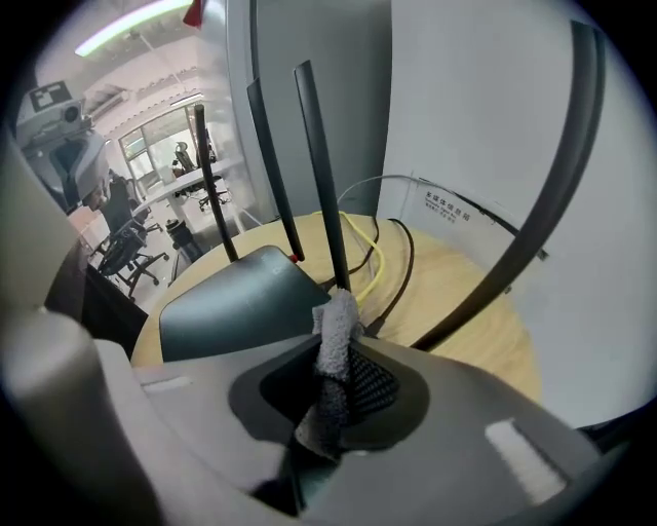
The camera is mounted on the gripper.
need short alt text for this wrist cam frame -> Gripper over a round table with a router in an office
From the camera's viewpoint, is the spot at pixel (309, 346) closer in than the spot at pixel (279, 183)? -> yes
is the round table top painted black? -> No, it's light wood-coloured.
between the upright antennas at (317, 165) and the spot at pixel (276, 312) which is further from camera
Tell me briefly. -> The spot at pixel (276, 312) is farther.
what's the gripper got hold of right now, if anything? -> It appears to be holding a grey, fuzzy piece of cloth.
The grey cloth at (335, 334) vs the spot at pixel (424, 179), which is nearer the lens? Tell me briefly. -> I'd say the grey cloth at (335, 334).
